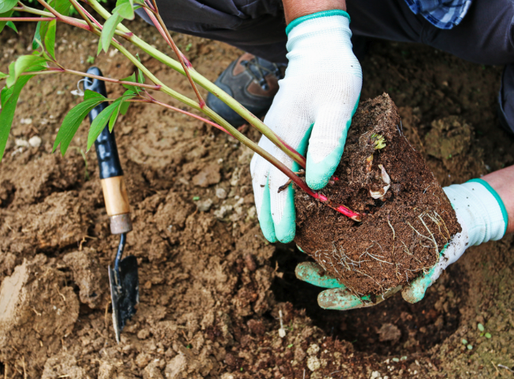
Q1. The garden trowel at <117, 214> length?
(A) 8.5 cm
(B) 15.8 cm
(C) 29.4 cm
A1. (C)

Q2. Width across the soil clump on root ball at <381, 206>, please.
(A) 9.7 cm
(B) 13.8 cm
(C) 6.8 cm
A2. (B)

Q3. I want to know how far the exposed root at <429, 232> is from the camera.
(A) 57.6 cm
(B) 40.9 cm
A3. (B)

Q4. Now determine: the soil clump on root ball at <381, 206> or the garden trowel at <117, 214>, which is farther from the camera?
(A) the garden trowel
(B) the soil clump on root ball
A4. (A)

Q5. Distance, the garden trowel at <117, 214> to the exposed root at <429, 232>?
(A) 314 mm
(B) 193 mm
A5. (A)

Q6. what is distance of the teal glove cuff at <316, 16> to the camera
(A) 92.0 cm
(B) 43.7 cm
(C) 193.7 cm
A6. (B)

